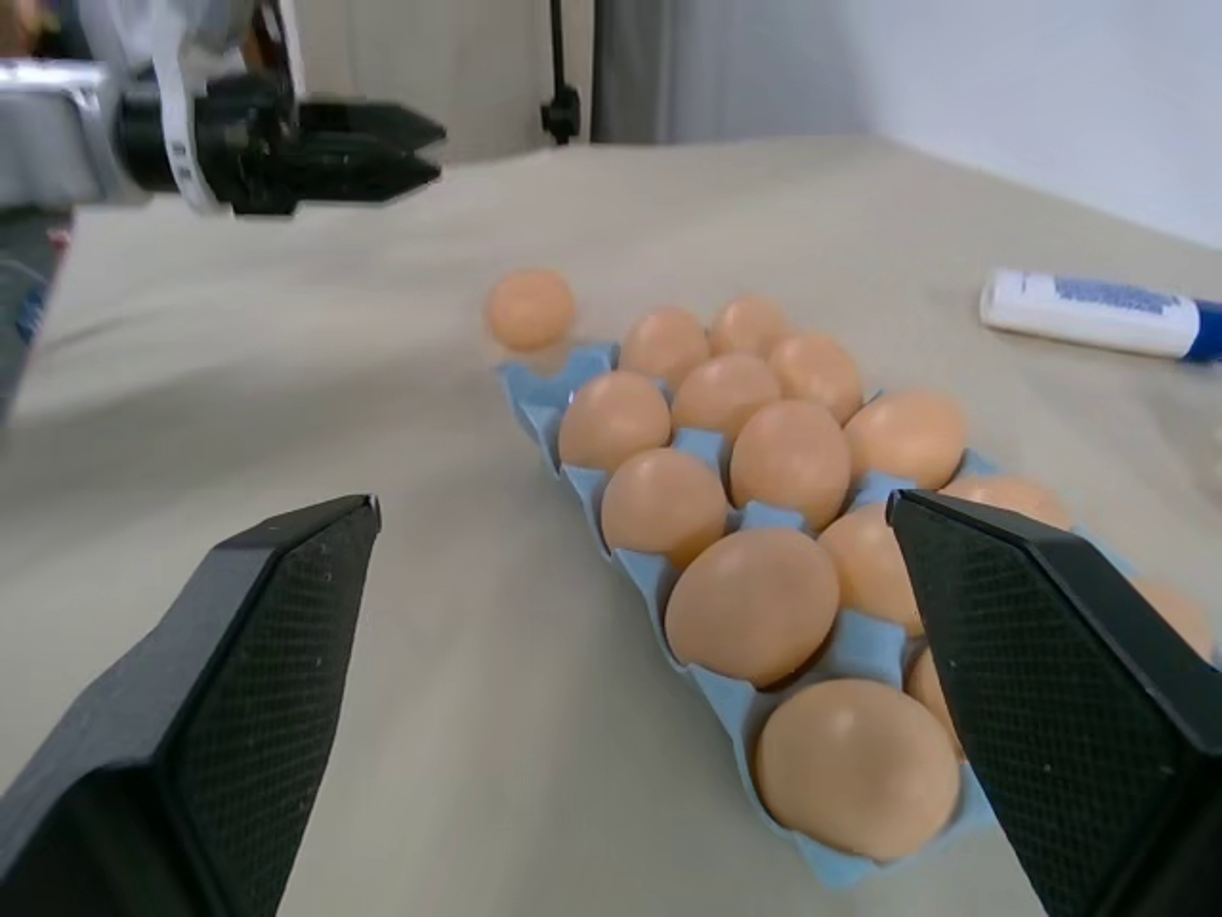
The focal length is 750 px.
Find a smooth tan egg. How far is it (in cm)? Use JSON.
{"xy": [854, 763], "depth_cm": 17.9}
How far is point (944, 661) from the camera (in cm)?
9.0
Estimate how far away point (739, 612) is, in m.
0.214
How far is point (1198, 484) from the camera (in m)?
0.332
